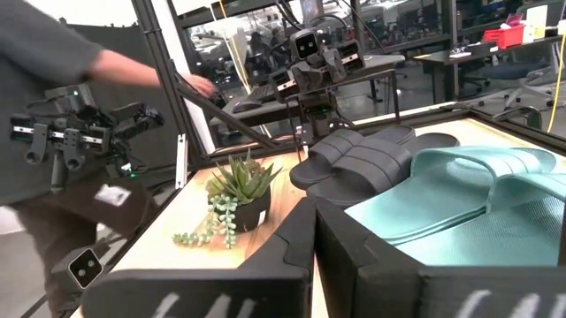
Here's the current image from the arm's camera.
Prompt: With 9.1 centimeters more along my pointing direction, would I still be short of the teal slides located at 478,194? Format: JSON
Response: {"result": true}

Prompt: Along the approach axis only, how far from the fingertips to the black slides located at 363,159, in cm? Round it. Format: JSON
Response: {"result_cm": 25}

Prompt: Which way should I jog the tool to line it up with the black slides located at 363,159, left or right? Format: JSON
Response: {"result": "right"}

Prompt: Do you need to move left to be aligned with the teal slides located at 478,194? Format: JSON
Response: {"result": false}

